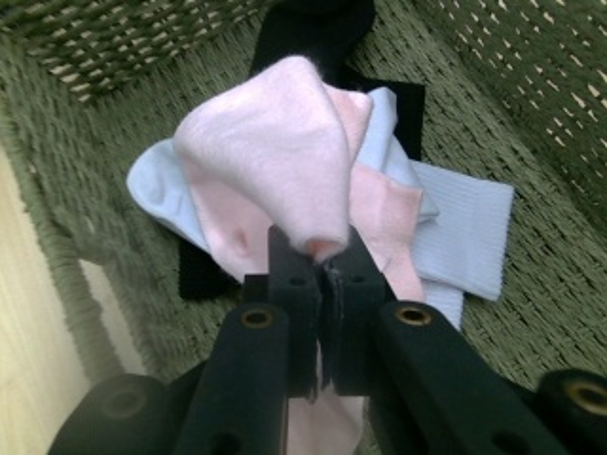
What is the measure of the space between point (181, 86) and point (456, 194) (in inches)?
7.84

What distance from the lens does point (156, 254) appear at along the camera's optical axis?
260mm

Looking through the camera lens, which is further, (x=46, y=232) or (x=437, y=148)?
(x=437, y=148)

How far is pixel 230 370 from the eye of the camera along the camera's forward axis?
0.193 feet

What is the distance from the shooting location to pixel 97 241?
0.189m

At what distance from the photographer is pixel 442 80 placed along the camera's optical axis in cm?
27.7

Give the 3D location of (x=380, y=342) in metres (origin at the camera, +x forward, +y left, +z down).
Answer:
(0.073, -0.013, 0.020)

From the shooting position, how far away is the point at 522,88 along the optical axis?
0.838 ft

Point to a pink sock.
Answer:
[279, 162]

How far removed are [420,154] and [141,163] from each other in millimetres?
171

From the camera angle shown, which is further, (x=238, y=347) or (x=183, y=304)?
(x=183, y=304)

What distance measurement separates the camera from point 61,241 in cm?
15.2

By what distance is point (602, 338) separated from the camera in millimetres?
233

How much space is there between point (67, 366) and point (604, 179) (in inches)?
13.22

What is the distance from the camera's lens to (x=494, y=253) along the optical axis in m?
0.235

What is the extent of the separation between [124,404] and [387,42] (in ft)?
0.951

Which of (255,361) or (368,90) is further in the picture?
(368,90)

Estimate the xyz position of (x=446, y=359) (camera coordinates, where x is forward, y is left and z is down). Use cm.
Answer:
(6.3, -2.1, 2.0)
